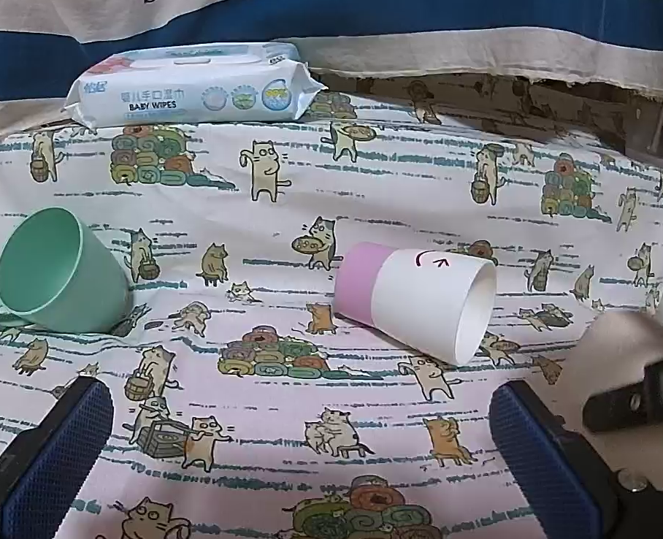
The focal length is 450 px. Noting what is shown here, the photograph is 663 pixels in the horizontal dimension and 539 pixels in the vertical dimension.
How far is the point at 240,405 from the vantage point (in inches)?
10.40

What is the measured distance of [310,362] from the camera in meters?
0.314

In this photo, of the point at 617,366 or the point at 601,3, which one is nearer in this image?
the point at 617,366

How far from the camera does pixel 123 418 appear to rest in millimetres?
233

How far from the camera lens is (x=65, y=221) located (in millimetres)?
309

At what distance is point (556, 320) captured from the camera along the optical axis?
1.294 feet

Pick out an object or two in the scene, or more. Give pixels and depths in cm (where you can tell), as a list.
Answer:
- pink-and-white cup (417, 301): 30.2 cm
- green mug (60, 274)

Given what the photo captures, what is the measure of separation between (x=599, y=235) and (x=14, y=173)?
60.0 cm

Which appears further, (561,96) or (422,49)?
(561,96)

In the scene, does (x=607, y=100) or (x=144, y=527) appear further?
(x=607, y=100)

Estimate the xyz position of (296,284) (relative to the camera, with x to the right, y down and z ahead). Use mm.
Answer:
(-31, 14, 404)

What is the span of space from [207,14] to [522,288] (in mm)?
436

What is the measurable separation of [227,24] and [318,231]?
23.3cm

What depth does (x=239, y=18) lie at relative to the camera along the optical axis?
1.293 ft

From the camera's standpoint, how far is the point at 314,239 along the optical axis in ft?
1.289

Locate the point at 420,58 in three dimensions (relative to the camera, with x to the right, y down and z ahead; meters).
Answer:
(0.090, -0.205, 0.401)

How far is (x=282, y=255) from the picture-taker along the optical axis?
1.299 ft

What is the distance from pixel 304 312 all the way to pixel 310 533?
0.208 meters
